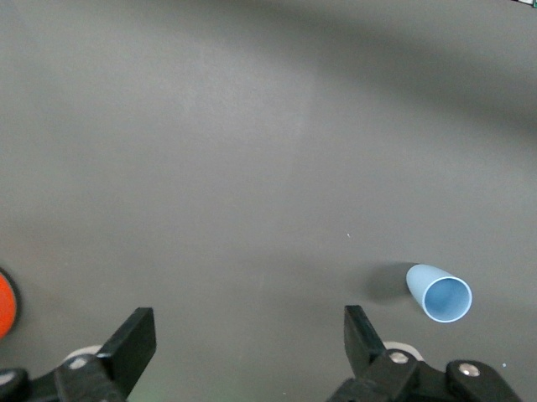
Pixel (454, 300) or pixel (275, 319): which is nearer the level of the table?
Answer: pixel (275, 319)
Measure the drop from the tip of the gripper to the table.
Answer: 0.450 m
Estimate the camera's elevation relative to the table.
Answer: 0.605 m
